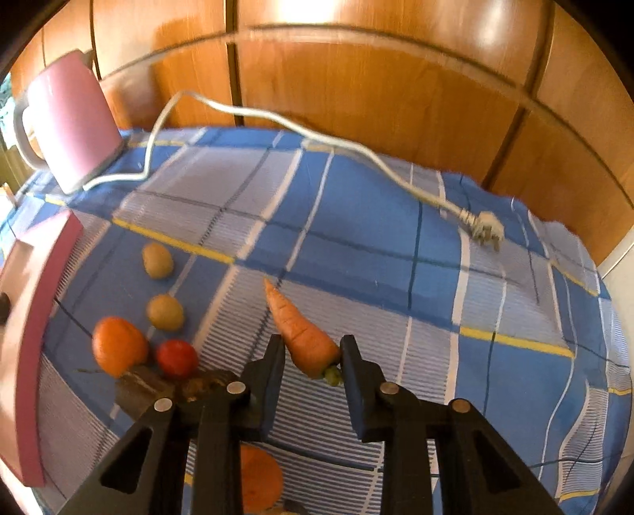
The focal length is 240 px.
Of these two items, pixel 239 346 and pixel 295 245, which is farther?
pixel 295 245

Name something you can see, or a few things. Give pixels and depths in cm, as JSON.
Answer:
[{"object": "carrot", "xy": [299, 333], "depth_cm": 11.1}, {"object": "orange fruit", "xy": [119, 345], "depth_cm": 10.3}]

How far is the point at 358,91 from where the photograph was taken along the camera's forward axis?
23.1 cm

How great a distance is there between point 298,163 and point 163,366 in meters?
0.22

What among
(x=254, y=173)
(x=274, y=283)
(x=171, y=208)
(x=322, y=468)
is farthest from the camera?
(x=254, y=173)

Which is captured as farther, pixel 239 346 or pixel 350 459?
pixel 239 346

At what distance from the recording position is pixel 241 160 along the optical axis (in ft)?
0.80

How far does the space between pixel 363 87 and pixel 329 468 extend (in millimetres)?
360

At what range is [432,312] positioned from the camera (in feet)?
0.53

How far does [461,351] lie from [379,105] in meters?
0.28

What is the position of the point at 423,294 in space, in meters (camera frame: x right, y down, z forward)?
(0.084, 0.013, 0.169)

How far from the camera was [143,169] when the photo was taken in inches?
9.54

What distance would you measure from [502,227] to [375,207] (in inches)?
5.51

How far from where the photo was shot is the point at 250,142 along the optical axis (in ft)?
0.87

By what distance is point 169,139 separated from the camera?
11.18 inches

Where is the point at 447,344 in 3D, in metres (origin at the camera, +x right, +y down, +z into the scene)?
(0.096, 0.048, 0.148)

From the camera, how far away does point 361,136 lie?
0.916 feet

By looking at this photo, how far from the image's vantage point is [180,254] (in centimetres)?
17.7
